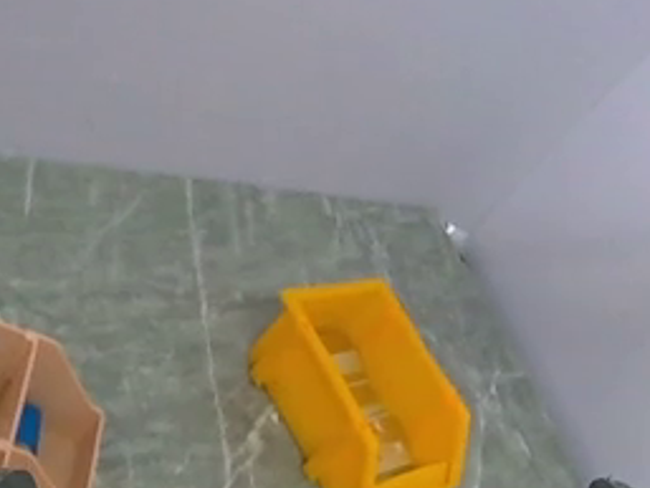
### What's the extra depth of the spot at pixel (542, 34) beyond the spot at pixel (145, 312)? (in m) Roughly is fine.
0.15 meters

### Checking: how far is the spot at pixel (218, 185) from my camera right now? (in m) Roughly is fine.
0.93 meters

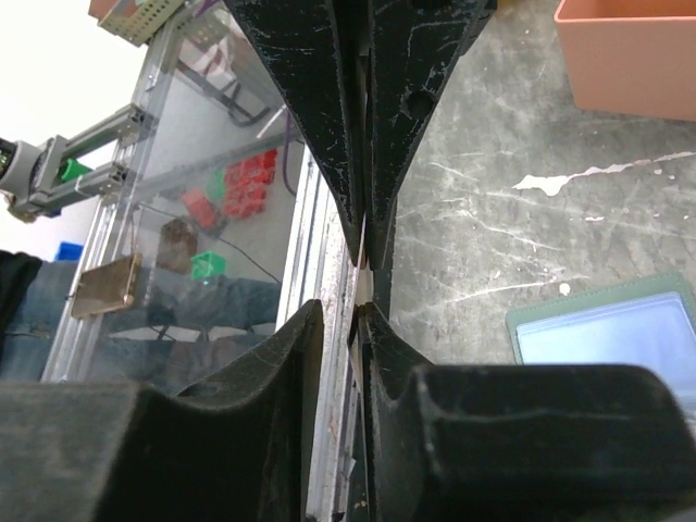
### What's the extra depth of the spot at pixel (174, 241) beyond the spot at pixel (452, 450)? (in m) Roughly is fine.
0.55 meters

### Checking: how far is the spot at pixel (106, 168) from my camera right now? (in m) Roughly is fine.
0.73 meters

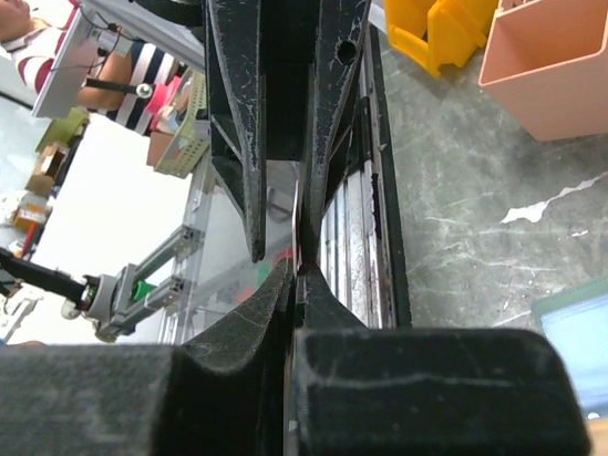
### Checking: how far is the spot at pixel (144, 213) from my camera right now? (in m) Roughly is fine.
2.16 meters

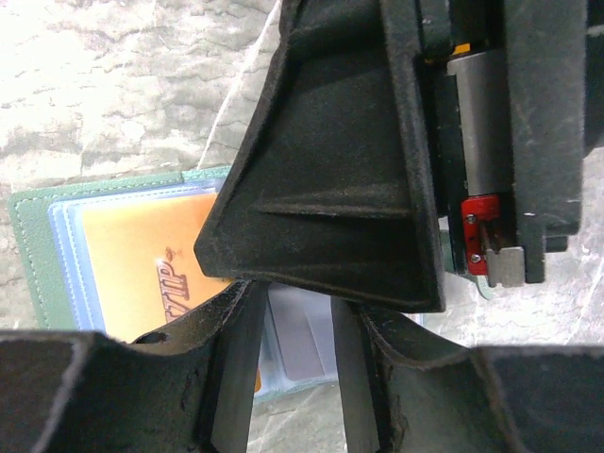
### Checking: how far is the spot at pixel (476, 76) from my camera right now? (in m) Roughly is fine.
0.07 meters

